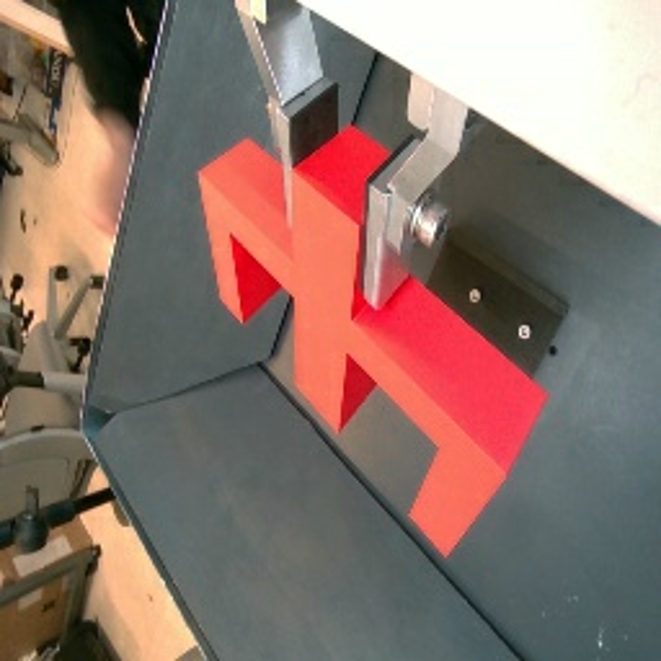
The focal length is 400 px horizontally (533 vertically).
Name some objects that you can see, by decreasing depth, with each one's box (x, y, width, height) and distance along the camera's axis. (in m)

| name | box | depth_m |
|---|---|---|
| cardboard box | [0, 522, 93, 139] | 2.069 |
| gray office chair | [0, 266, 103, 253] | 1.188 |

